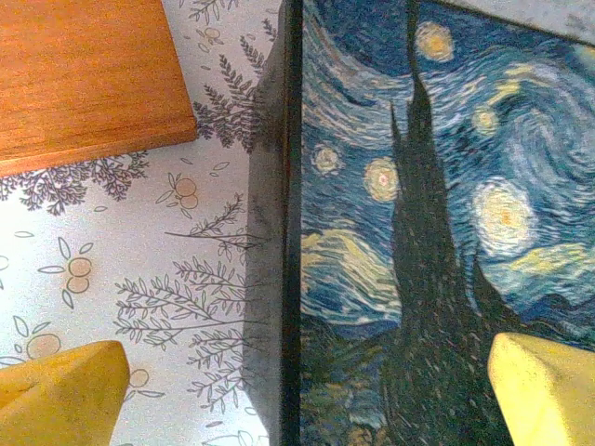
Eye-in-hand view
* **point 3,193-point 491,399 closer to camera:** point 491,399
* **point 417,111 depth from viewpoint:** 13 centimeters
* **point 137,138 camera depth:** 17 centimeters
